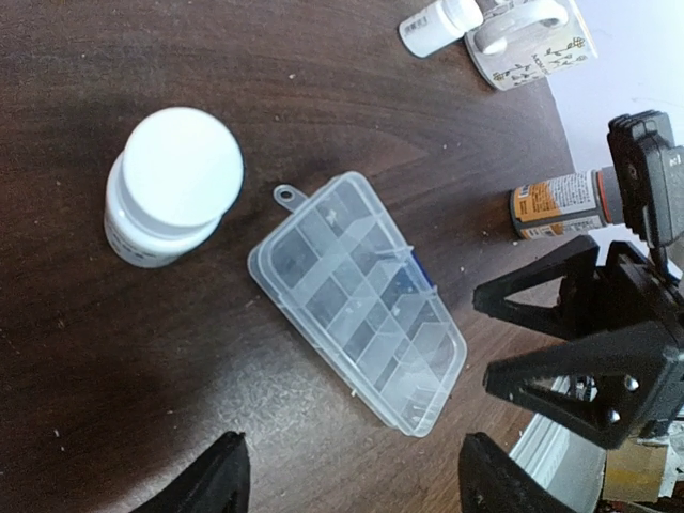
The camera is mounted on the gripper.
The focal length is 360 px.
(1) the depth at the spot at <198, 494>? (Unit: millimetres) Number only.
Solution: 63
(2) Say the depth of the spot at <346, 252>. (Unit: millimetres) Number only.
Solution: 164
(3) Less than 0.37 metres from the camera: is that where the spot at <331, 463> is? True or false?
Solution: true
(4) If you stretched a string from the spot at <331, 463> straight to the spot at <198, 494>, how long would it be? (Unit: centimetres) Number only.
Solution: 10.6
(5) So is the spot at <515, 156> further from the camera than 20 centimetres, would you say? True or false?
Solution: true
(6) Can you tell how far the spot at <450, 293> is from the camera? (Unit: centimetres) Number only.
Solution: 23.2
